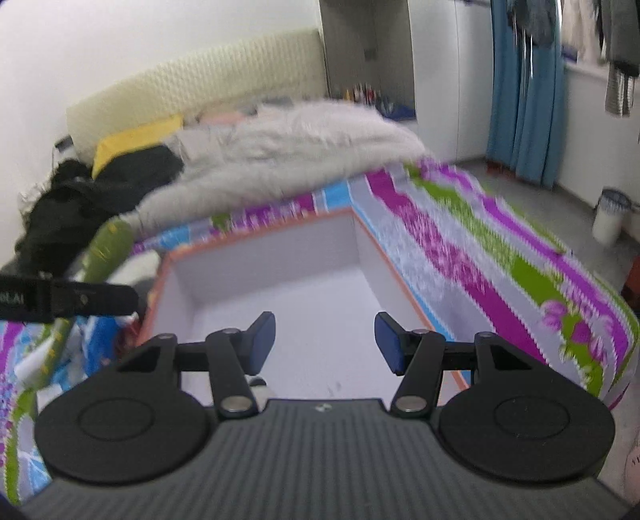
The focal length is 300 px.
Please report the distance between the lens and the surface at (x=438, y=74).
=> 1539 millimeters.
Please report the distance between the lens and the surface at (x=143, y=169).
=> 851 millimeters.
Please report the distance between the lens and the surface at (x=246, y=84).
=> 1627 millimeters.
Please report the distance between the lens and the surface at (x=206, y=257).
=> 438 millimeters.
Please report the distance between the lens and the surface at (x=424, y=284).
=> 447 millimeters.
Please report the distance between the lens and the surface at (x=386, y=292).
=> 381 millimeters.
